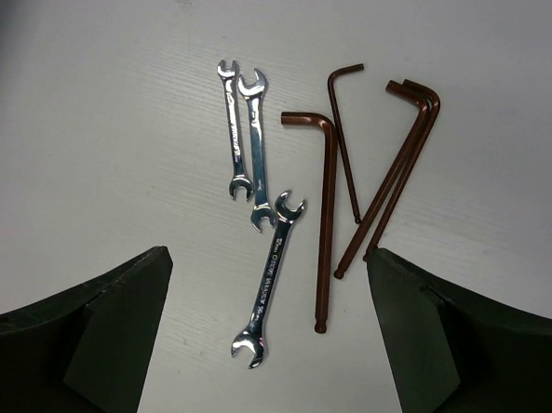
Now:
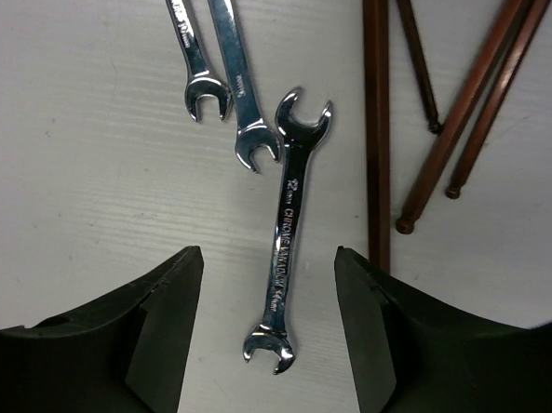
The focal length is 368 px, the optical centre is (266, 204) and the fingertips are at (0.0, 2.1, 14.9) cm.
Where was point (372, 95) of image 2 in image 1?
[325, 197]
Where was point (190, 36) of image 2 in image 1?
[238, 157]
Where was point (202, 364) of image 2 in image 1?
[201, 357]
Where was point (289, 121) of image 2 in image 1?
[281, 206]
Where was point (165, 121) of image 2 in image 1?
[215, 197]
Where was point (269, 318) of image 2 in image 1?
[252, 325]
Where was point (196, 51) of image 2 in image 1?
[240, 164]
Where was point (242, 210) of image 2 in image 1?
[247, 254]
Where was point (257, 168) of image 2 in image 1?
[260, 230]
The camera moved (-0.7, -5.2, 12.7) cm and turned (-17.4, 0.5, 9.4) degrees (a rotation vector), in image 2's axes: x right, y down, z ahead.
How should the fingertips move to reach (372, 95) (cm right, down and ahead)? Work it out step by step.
In image 1: (325, 197)
Lens distortion: small
Without the rotation = (325, 197) rotated by (17.4, -0.5, -9.4) degrees = (313, 71)
Disparity in x = 313 − 372 = -59 px
Pixels from centre = 313 − 266 = 47 px
Depth = (focal length × move right − pixels from centre × move ahead) / disparity = (368 × (-0.7) − 47 × 12.7) / (-59) = (-257.6 − 596.9) / (-59) = -854.5 / (-59) = 14.5 cm
Right of the camera = (x − centre x) × depth / focal length = (372 − 266) × 14.5 / 368 = 4.2 cm
Down from the camera = (y − centre y) × depth / focal length = (95 − 204) × 14.5 / 368 = -4.3 cm
Offset = (right, down, depth) − fingertips = (4.2, -4.3, 14.5) − (0.0, 2.1, 14.9) = (4.2, -6.4, -0.4) cm
Would the fingertips close on that exact spot? no
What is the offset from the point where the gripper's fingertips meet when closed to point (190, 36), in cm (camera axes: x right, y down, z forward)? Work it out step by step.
In image 1: (238, 157)
Lens distortion: small, but the parallax is too slight for a reliable depth
Depth by eye ≈ 15.5 cm
Right of the camera = (x − centre x) × depth / focal length = (190 − 266) × 15.5 / 368 = -3.2 cm
Down from the camera = (y − centre y) × depth / focal length = (36 − 204) × 15.5 / 368 = -7.1 cm
Offset = (right, down, depth) − fingertips = (-3.2, -7.1, 15.5) − (0.0, 2.1, 14.9) = (-3.2, -9.2, 0.6) cm
Would the fingertips close on that exact spot? no
